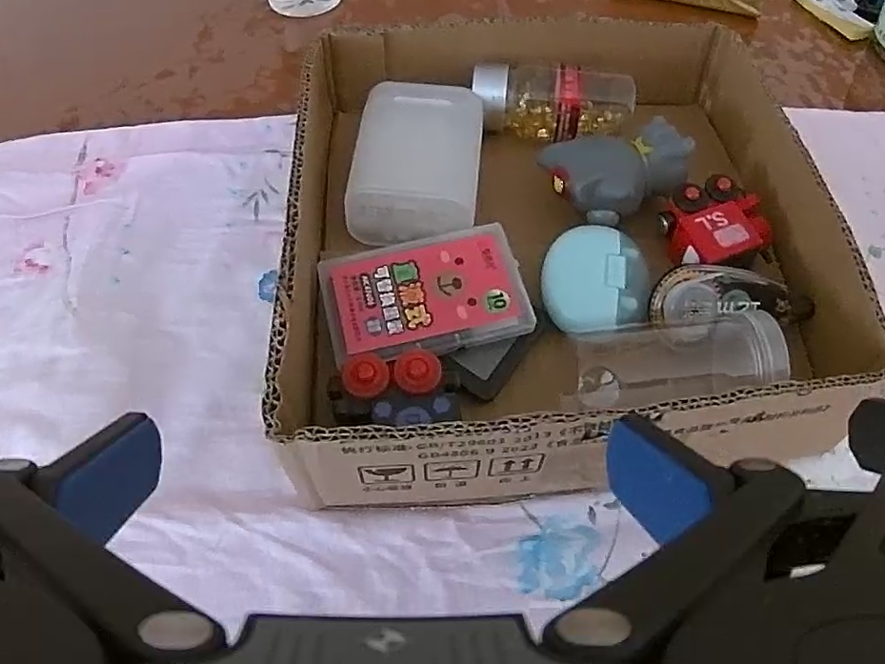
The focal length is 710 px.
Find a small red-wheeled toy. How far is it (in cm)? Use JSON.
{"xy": [389, 386], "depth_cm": 28.2}
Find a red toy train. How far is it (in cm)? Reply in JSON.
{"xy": [717, 224], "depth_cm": 31.5}
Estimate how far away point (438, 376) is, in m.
0.280
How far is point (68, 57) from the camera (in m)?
0.513
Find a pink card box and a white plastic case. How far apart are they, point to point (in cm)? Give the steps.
Pink card box: at (427, 300), depth: about 30.7 cm
White plastic case: at (414, 162), depth: about 33.4 cm
Difference in the image plane: about 6.4 cm
Depth difference = 33.4 - 30.7 = 2.7 cm
Total distance = sqrt(difference in the image plane^2 + depth difference^2) = sqrt(6.4^2 + 2.7^2) = 6.9 cm
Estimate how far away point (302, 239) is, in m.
0.302
